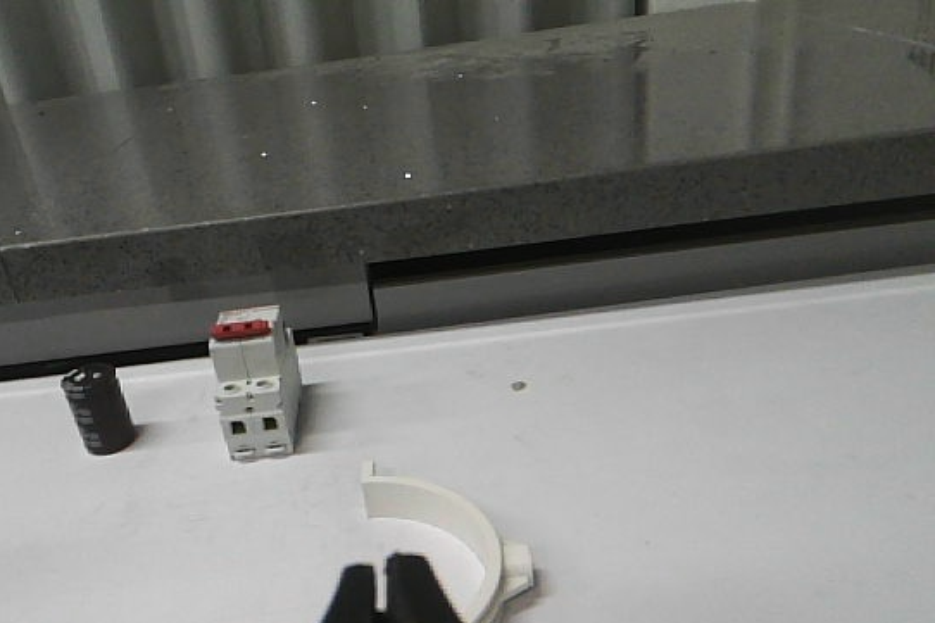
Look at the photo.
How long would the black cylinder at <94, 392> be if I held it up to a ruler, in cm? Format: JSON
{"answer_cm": 5.2}
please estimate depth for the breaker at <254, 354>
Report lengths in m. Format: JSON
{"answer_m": 0.454}
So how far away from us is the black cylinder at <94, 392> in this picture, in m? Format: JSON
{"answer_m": 0.478}
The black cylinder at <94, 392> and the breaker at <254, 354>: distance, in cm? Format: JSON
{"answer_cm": 9.8}
